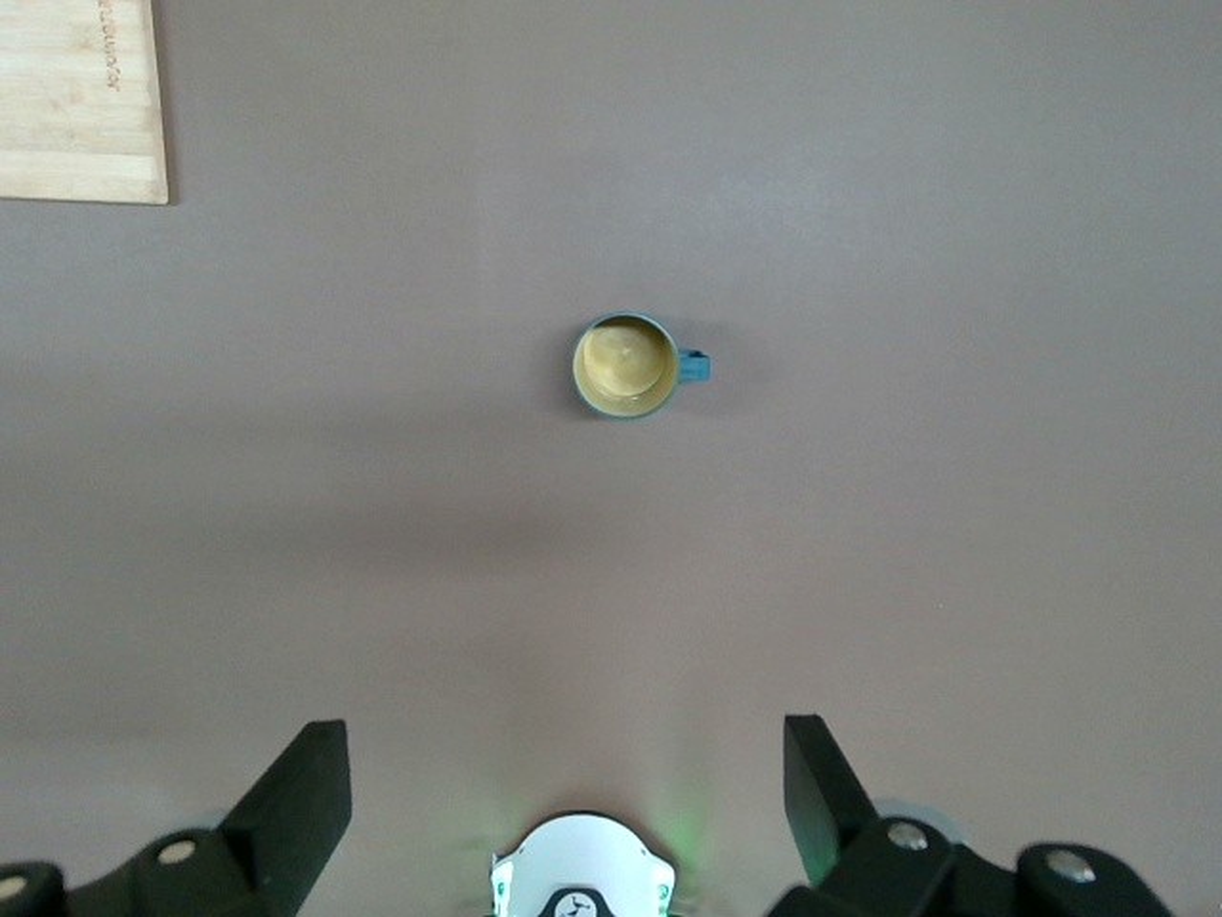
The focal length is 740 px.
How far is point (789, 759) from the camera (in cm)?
14.8
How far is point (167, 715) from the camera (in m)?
0.734
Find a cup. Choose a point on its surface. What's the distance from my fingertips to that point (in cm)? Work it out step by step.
Where the fingertips would meet: at (567, 730), depth ≈ 16.4 cm
Cup: at (631, 363), depth ≈ 64.4 cm
Forward = object depth - fingertip depth = 64.4 - 16.4 = 48.0 cm
Right of the fingertips ≈ 2.4 cm
Down from the fingertips ≈ -14.5 cm
Distance = sqrt(forward^2 + right^2 + down^2) = sqrt(48.0^2 + 2.4^2 + (-14.5)^2) = 50.2 cm
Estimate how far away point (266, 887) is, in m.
0.116
